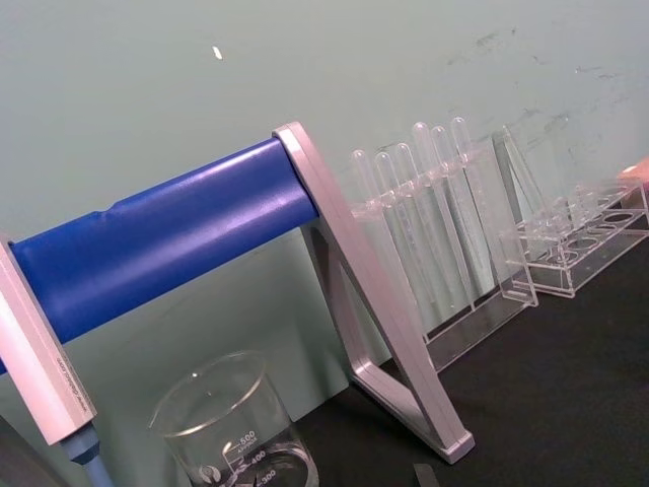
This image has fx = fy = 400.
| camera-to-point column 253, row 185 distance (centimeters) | 28 |
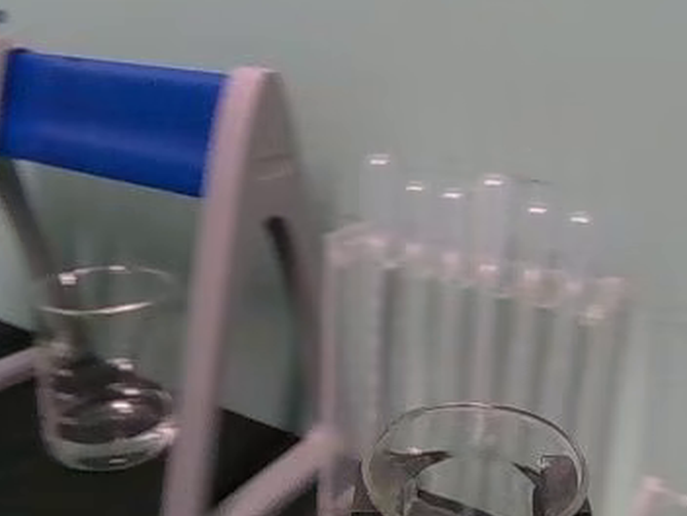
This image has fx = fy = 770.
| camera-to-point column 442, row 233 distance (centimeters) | 41 |
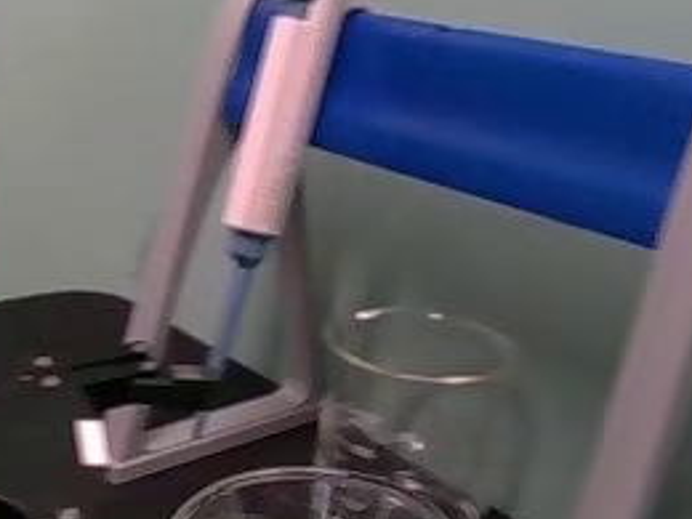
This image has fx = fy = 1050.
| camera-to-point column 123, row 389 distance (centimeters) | 40 |
